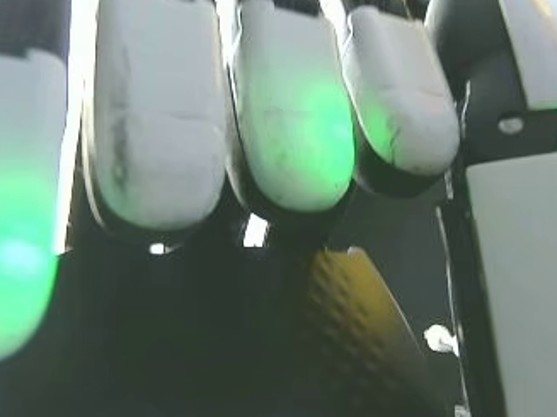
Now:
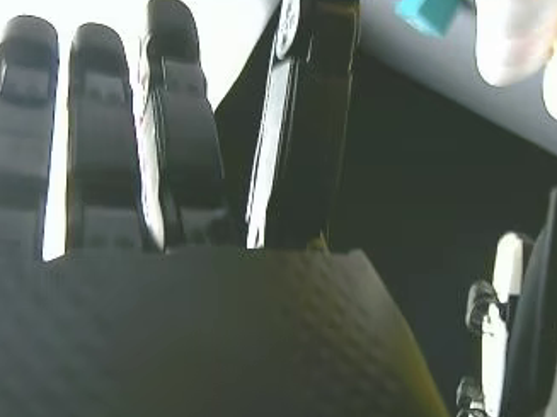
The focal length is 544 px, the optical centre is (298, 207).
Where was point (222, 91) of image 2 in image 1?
hidden
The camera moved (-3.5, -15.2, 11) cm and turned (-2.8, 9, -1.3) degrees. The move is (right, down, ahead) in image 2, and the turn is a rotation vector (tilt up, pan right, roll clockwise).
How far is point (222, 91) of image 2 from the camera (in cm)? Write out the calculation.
Match in image 1: hidden, so can't triangulate
Estimated depth ≈ 52.1 cm
